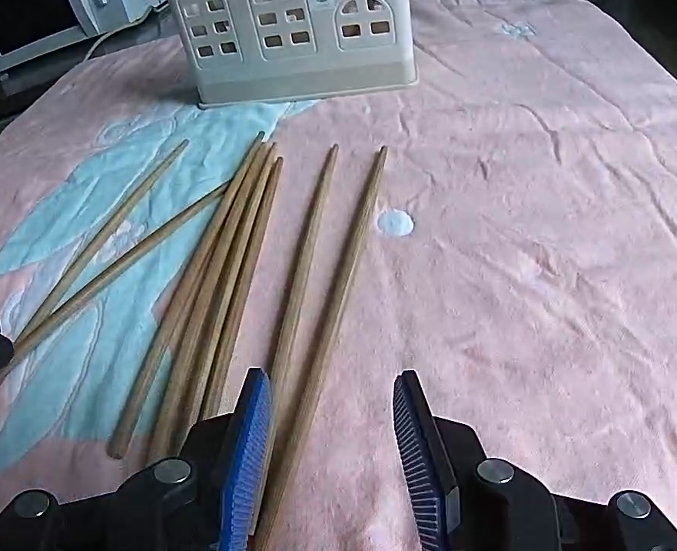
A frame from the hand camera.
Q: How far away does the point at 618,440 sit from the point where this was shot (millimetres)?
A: 150mm
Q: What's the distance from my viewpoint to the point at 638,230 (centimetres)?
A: 21.9cm
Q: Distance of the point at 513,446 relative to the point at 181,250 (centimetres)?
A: 20.2cm
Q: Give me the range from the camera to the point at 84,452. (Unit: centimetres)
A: 18.0cm
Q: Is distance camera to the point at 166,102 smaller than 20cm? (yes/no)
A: no
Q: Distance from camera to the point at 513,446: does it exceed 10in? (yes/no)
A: no
